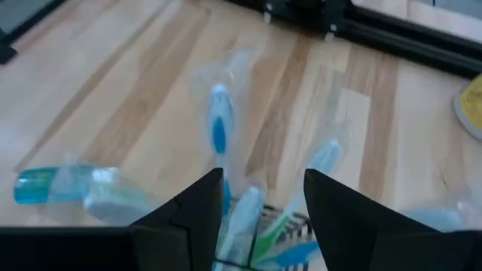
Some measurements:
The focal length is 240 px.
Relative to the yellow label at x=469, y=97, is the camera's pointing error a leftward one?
yes

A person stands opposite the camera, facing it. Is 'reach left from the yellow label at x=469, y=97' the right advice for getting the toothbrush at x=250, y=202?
no

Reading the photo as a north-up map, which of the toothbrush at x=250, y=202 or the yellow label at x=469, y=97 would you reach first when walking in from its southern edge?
the toothbrush

